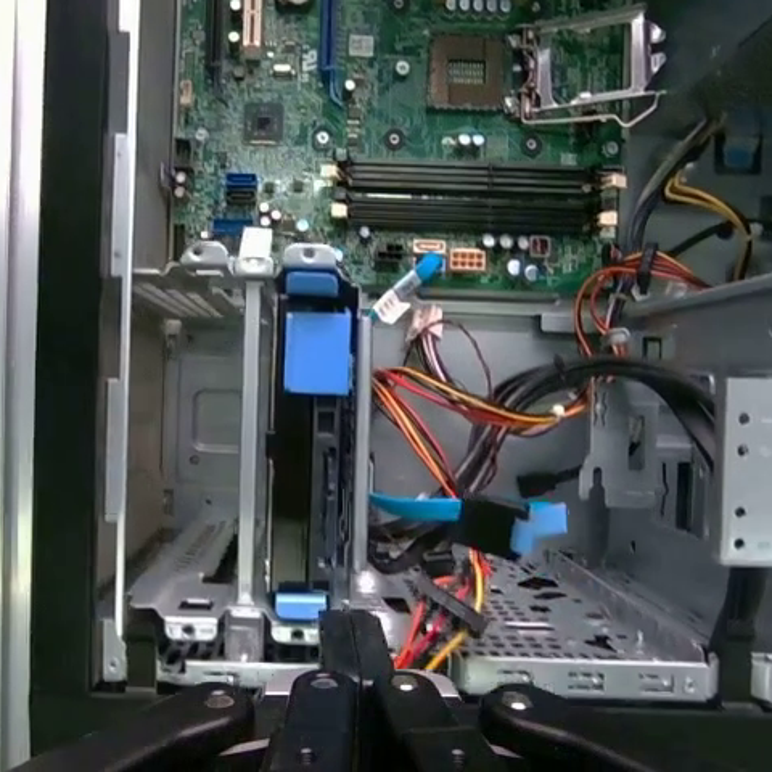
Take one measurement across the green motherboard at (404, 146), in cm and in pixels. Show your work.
Actual size ≈ 24.2 cm
Opposite edges: (176, 146), (621, 146)
Size in pixels = 621 − 176 = 445 px
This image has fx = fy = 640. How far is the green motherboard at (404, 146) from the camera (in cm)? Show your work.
Depth = focal length × actual size ÷ size in pixels = 640 × 24.2 ÷ 445 = 34.8 cm
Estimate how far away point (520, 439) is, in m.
0.363
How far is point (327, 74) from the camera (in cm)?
34.1
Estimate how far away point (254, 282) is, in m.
0.210
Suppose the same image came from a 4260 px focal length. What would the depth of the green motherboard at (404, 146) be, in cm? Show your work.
Depth = focal length × actual size ÷ size in pixels = 4260 × 24.2 ÷ 445 = 231.7 cm
